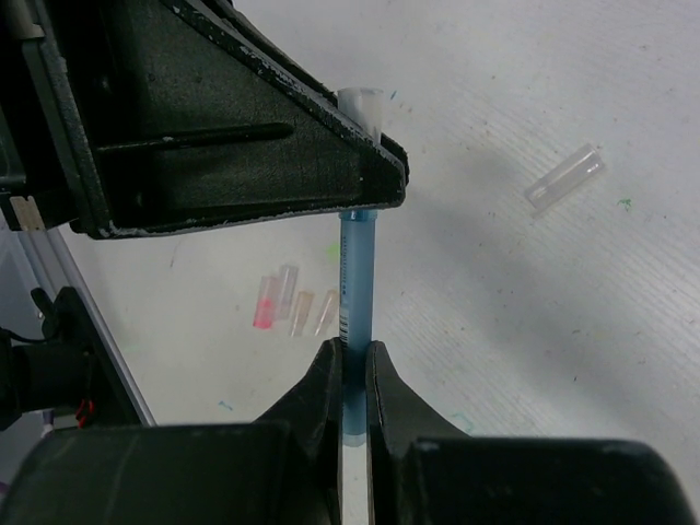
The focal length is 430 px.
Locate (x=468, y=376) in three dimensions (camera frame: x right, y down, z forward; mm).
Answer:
(64, 62, 249)

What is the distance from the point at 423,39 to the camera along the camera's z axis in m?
0.282

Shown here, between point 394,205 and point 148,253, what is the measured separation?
0.369m

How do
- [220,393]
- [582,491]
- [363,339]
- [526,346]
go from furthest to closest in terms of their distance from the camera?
[220,393] → [526,346] → [363,339] → [582,491]

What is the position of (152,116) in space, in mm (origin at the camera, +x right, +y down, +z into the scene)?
(-55, -41, 114)

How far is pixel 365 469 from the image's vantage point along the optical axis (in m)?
0.278

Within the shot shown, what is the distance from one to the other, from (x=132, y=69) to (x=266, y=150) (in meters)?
0.039

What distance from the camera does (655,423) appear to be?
7.93 inches

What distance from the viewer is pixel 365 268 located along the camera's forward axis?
0.438ft

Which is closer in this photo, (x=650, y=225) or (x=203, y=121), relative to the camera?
(x=203, y=121)

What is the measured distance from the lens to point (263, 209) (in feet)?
0.397

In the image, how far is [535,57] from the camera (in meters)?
0.244

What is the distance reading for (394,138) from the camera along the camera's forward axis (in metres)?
0.288

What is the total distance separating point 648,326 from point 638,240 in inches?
1.68

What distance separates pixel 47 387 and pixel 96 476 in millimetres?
455

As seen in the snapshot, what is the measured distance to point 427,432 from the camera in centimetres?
7.4

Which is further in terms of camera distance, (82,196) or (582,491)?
(82,196)

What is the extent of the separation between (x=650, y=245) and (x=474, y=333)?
99 millimetres

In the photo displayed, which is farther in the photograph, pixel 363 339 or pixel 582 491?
pixel 363 339

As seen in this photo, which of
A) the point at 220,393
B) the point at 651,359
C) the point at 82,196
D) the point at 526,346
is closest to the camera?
the point at 82,196

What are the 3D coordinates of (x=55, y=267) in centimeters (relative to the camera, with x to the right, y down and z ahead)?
(-36.3, -0.2, 50.9)

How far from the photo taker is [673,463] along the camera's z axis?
197mm

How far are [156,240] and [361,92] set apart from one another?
354 millimetres
